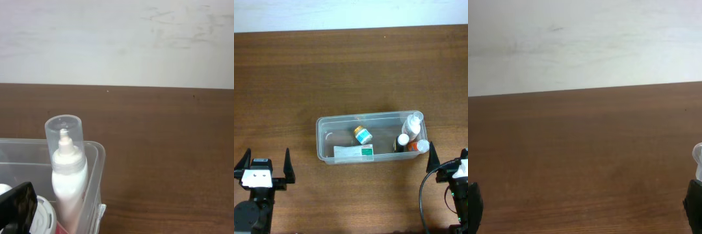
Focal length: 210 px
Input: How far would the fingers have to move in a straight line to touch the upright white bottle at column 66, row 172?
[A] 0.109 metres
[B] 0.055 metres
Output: A
